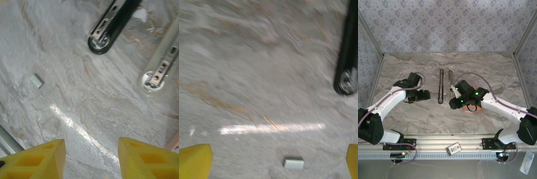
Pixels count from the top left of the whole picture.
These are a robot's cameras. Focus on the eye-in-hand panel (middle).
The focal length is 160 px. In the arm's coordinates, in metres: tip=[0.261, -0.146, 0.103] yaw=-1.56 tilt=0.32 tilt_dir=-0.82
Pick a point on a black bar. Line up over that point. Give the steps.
Black bar: at (351, 45)
Going straight down, the gripper lands at: (259, 106)
Error right in the picture ≈ 0.104 m
Error up in the picture ≈ 0.067 m
Picture right, in the arm's axes = (cos(yaw), sin(yaw)) = (cos(-1.56), sin(-1.56)) = (0.011, -1.000)
Picture up, in the arm's axes = (-sin(yaw), cos(yaw)) = (1.000, 0.011)
Move = error right × picture right + error up × picture up = 0.104 × (0.011, -1.000) + 0.067 × (1.000, 0.011) = (0.068, -0.103) m
New position = tip + move = (0.261, -0.146) + (0.068, -0.103) = (0.329, -0.249) m
Length of the move = √(0.068² + (-0.103)²) = 0.123 m
Already lined up (within 0.02 m)? 0.123 ≥ 0.02, so no
